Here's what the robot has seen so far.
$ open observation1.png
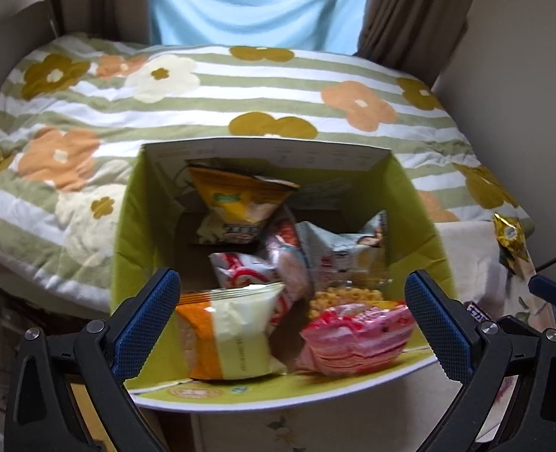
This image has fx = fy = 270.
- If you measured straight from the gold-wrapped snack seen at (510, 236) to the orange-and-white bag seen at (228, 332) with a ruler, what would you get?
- 55.4 centimetres
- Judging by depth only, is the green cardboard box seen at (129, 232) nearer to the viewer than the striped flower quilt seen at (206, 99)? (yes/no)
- Yes
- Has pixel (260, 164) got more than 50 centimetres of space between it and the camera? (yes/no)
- No
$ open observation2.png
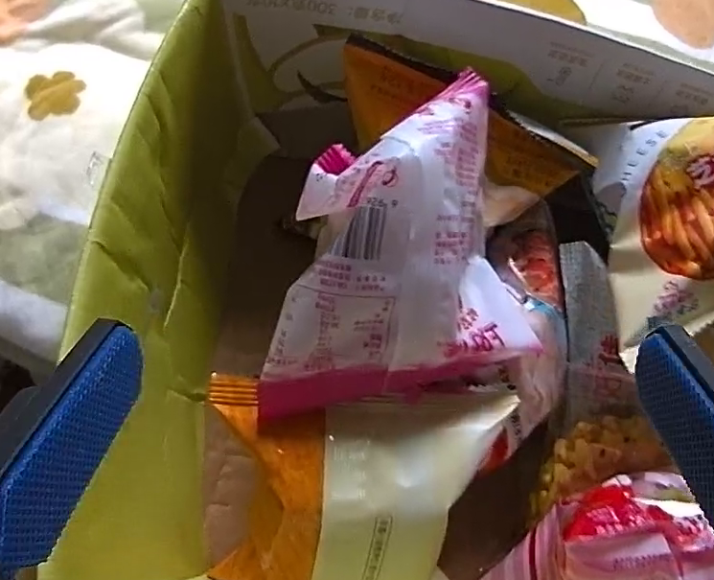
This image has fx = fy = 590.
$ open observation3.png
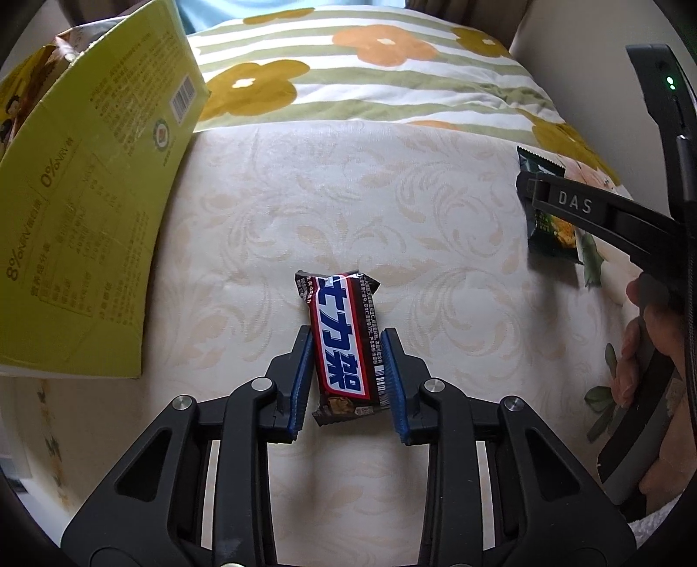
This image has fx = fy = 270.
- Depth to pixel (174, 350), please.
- 12.9 centimetres
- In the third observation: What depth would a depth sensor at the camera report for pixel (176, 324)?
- 13.4 centimetres
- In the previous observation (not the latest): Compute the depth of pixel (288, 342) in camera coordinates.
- 18.2 centimetres
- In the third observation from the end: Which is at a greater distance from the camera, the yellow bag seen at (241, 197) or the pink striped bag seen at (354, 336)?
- The yellow bag
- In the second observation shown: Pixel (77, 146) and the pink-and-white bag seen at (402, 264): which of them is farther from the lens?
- Pixel (77, 146)
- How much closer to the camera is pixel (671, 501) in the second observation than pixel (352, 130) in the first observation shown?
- 63.0 centimetres
